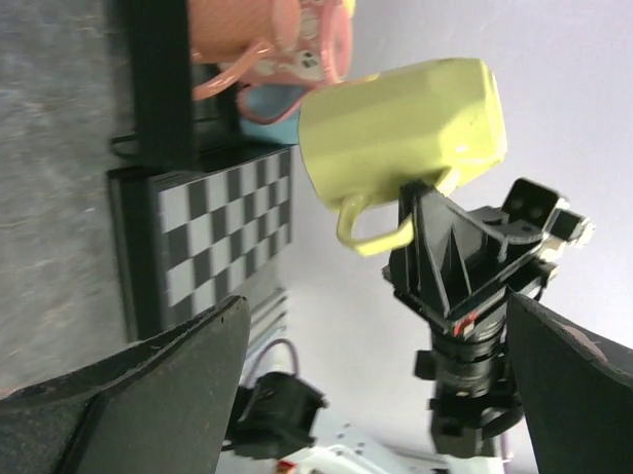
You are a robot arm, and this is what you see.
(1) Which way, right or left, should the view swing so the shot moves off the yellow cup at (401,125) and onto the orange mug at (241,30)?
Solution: left
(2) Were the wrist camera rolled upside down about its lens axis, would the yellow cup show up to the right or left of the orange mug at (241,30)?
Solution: left
